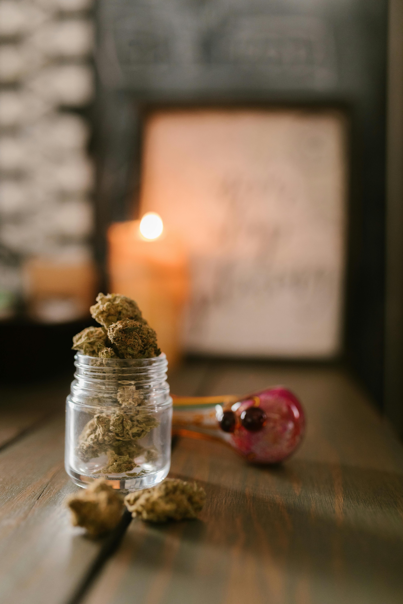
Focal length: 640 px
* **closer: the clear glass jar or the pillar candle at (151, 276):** clear glass jar
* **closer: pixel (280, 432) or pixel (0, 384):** pixel (280, 432)
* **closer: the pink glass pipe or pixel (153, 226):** pink glass pipe
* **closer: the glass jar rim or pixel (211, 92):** glass jar rim
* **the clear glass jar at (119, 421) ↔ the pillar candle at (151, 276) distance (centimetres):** 30.4
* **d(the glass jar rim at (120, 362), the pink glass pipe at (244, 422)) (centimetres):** 7.9
